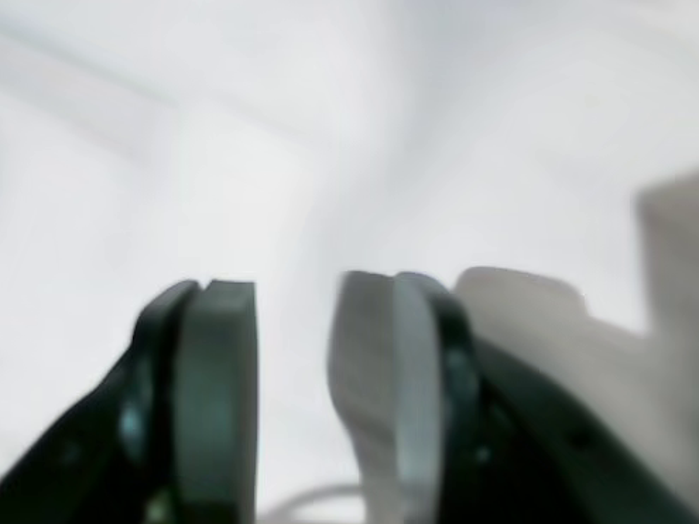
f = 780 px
Find the distance between the T-shirt at (x=397, y=52) and the spot at pixel (x=199, y=264). Give it in mm. -> Measured in 3D, the distance from the T-shirt at (x=397, y=52) to the spot at pixel (x=199, y=264) is 73 millimetres.
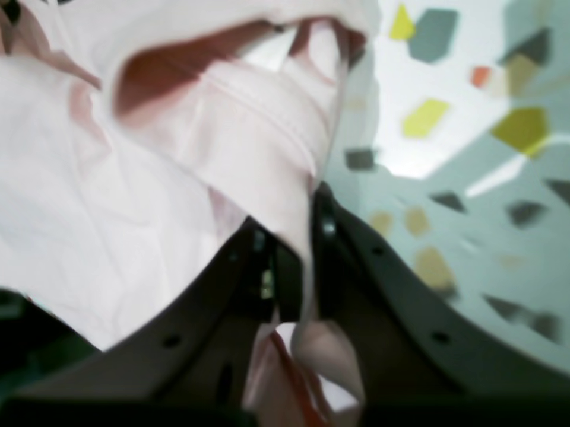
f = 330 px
Find the distance between the spot at pixel (x=242, y=264) and the spot at pixel (x=204, y=304). Give it in mm. -> Measured in 3D, the distance from the spot at pixel (x=242, y=264) to the spot at pixel (x=204, y=304) is 15 millimetres.
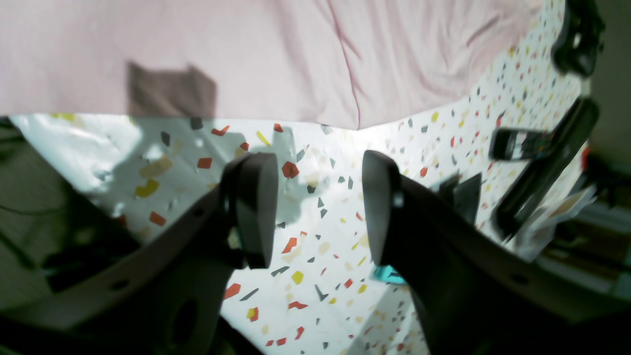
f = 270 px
Find the distance between the T-shirt hem at (x=296, y=64) and the spot at pixel (x=495, y=16). Give it in mm. -> Measured in 3D, the distance from the T-shirt hem at (x=296, y=64) to the spot at pixel (x=495, y=16) is 296 millimetres.
